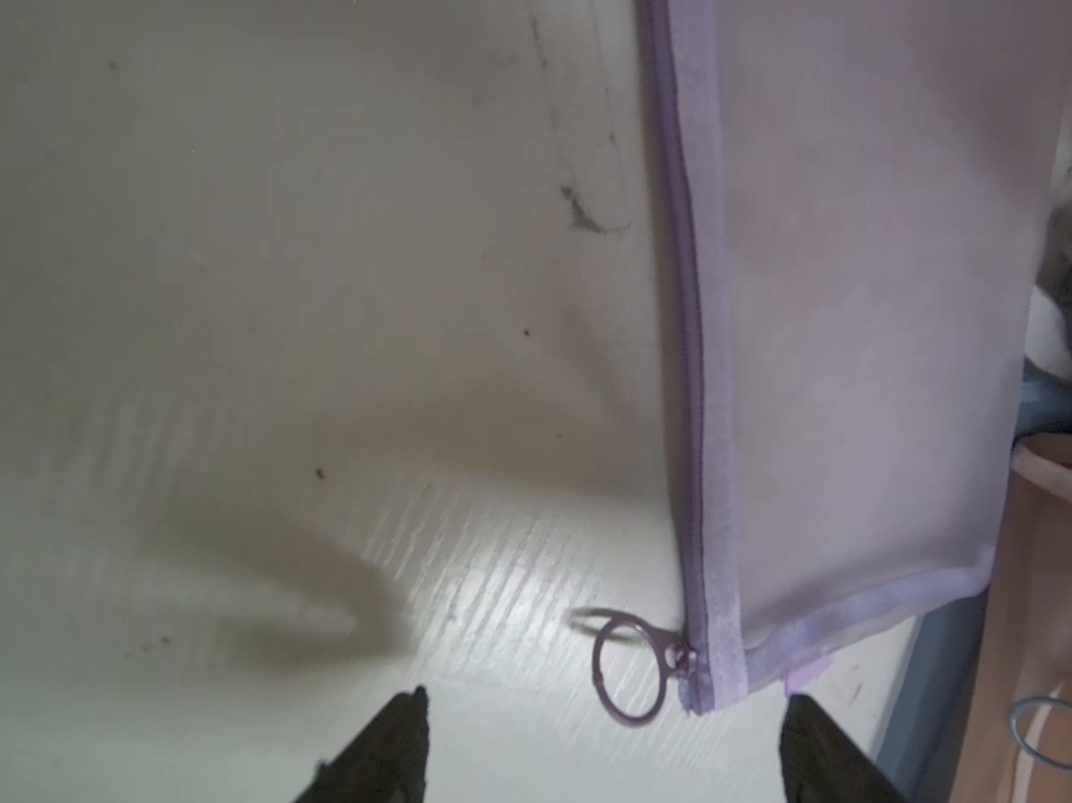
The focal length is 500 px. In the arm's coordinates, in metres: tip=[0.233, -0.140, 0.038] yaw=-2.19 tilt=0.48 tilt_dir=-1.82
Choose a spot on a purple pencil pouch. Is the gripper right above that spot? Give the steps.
Purple pencil pouch: pixel (860, 124)
Where the gripper would land: (548, 622)
Offset right in the picture ≈ 0.075 m
Offset up in the picture ≈ 0.107 m
Picture right, in the arm's axes = (cos(yaw), sin(yaw)) = (cos(-2.19), sin(-2.19)) = (-0.580, -0.814)
Picture up, in the arm's axes = (-sin(yaw), cos(yaw)) = (0.814, -0.580)
Move = offset right × picture right + offset up × picture up = 0.075 × (-0.580, -0.814) + 0.107 × (0.814, -0.580) = (0.044, -0.123) m
Goal = tip + move = (0.233, -0.140) + (0.044, -0.123) = (0.277, -0.263) m
Length of the move = √(0.044² + (-0.123)²) = 0.131 m
Lined up (within 0.02 m)? 0.131 ≥ 0.02, so no
